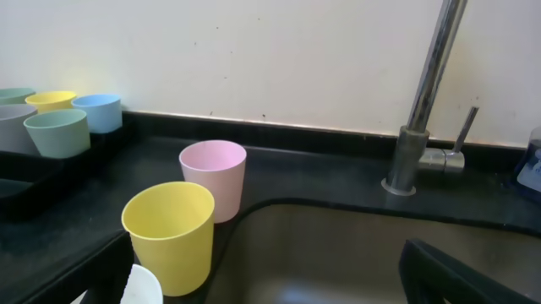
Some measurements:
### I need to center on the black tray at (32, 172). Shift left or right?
left

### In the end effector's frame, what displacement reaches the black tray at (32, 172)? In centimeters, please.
34.1 cm left, 13.4 cm down and 25.1 cm forward

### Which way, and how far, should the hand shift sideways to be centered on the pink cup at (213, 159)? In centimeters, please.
7.7 cm left

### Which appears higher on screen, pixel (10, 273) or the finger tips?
the finger tips

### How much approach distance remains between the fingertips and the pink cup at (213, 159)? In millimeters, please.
238 mm

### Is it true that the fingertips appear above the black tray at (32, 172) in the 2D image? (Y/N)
N

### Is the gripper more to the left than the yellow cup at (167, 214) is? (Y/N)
N

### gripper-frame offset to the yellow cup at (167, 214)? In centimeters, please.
10.2 cm left, 10.6 cm down and 13.6 cm forward

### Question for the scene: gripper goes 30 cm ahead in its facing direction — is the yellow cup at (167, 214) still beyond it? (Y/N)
N

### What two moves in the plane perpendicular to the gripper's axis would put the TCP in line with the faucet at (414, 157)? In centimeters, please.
19.3 cm right and 10.7 cm down

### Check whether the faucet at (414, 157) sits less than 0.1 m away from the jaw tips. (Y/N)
N

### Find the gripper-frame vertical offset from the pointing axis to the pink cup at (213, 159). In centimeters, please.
10.1 cm down

